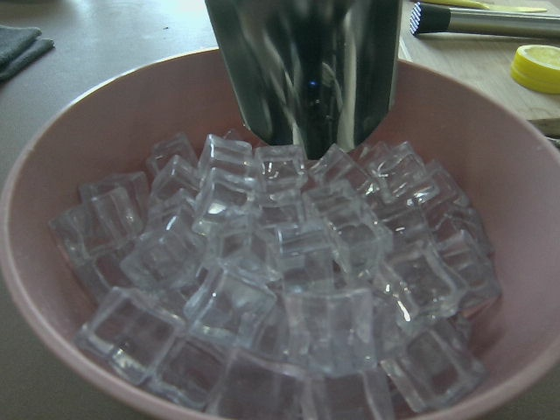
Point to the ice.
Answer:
(289, 263)

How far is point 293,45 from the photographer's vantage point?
170 millimetres

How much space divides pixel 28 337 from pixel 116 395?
0.462ft

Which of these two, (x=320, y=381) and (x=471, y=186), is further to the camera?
(x=471, y=186)

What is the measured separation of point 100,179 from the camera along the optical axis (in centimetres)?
19.6

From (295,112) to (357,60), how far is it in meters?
0.035

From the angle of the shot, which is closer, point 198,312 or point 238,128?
point 198,312

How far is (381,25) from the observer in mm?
168

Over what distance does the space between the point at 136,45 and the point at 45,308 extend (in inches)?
16.00

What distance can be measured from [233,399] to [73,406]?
0.341 ft

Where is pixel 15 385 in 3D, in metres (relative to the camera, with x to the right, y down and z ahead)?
(-0.119, 0.078, 0.182)

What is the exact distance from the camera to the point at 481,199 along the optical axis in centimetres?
19.7

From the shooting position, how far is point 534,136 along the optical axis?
0.171m

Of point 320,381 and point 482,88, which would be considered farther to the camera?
point 482,88

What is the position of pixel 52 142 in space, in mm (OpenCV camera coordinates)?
(-97, -30, 172)

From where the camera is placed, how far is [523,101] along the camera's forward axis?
351 mm

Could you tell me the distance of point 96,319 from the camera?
0.395ft

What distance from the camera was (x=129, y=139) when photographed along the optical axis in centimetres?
21.1
